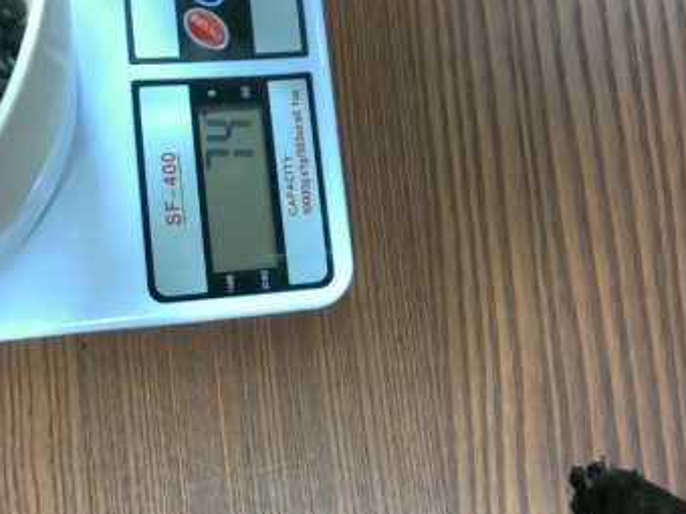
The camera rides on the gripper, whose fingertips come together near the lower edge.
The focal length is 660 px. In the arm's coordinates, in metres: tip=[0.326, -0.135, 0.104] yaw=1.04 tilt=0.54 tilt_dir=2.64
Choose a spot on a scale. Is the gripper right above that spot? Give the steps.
Scale: pixel (182, 228)
Spot straight below the gripper: (293, 396)
Error right in the image ≈ -0.033 m
Error up in the image ≈ 0.052 m
Image right, in the arm's axes = (cos(yaw), sin(yaw)) = (cos(1.04), sin(1.04)) = (0.506, 0.862)
Image up, in the arm's axes = (-sin(yaw), cos(yaw)) = (-0.862, 0.506)
Move = error right × image right + error up × image up = -0.033 × (0.506, 0.862) + 0.052 × (-0.862, 0.506) = (-0.062, -0.002) m
New position = tip + move = (0.326, -0.135) + (-0.062, -0.002) = (0.264, -0.137) m
Distance to move = √((-0.062)² + (-0.002)²) = 0.062 m
Lined up (within 0.02 m)? 0.062 ≥ 0.02, so no
